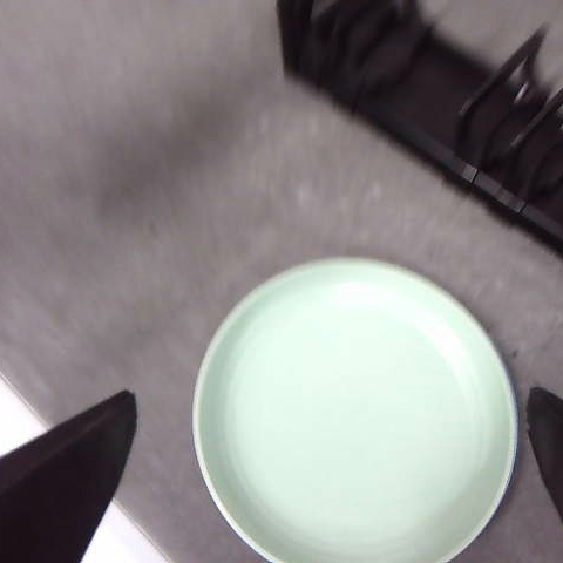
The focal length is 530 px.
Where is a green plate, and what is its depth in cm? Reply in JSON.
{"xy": [357, 409], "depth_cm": 36.5}
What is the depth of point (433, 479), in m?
0.343
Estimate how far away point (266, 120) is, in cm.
48.7
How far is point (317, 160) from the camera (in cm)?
46.7
